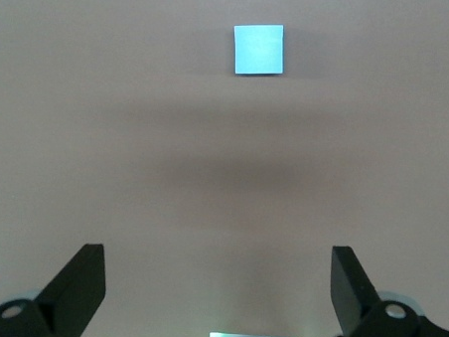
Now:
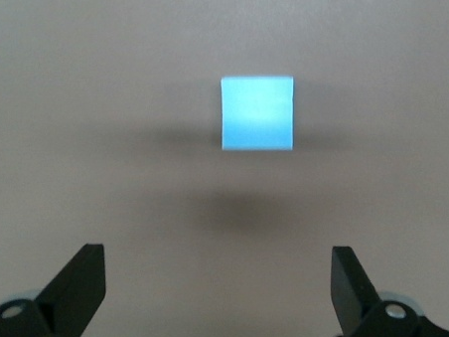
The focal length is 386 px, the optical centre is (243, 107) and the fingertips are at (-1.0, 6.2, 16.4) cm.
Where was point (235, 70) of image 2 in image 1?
[243, 20]
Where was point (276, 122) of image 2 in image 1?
[272, 55]
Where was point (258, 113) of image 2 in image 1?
[259, 49]
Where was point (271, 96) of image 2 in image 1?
[268, 37]
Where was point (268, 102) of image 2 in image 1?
[266, 41]
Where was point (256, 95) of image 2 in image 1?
[258, 37]
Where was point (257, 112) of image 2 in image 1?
[259, 48]
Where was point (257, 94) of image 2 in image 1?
[259, 36]
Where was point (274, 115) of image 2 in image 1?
[270, 50]
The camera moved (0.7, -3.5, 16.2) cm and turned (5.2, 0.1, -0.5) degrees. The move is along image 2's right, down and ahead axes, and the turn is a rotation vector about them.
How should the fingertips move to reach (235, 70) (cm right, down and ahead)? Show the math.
In image 1: (243, 20)
Lens distortion: small
Corrected for the turn = (243, 20) rotated by (-5.2, -0.1, 0.5) degrees = (243, 56)
Parallax in y = 56 − 70 = -14 px
Pixels from centre = 56 − 107 = -51 px
Depth = (focal length × move down − pixels from centre × move ahead) / parallax = (386 × (-3.5) − (-51) × 16.2) / (-14) = (-1351 − (-826.2)) / (-14) = -524.8 / (-14) = 37.5 cm
Right of the camera = (x − centre x) × depth / focal length = (235 − 243) × 37.5 / 386 = -0.8 cm
Down from the camera = (y − centre y) × depth / focal length = (70 − 107) × 37.5 / 386 = -3.6 cm
Offset = (right, down, depth) − fingertips = (-0.8, -3.6, 37.5) − (-1.0, 6.2, 16.4) = (0.2, -9.8, 21.1) cm
Between the fingers? no
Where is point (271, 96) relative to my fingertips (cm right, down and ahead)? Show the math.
In image 1: (268, 37)
Lens distortion: small
Corrected for the turn = (268, 37) rotated by (-5.2, -0.1, 0.5) degrees = (267, 73)
Parallax in y = 73 − 96 = -23 px
Pixels from centre = 73 − 107 = -34 px
Depth = (focal length × move down − pixels from centre × move ahead) / parallax = (386 × (-3.5) − (-34) × 16.2) / (-23) = (-1351 − (-550.8)) / (-23) = -800.2 / (-23) = 34.8 cm
Right of the camera = (x − centre x) × depth / focal length = (271 − 243) × 34.8 / 386 = 2.5 cm
Down from the camera = (y − centre y) × depth / focal length = (96 − 107) × 34.8 / 386 = -1.0 cm
Offset = (right, down, depth) − fingertips = (2.5, -1.0, 34.8) − (-1.0, 6.2, 16.4) = (3.5, -7.2, 18.4) cm
Between the fingers? no
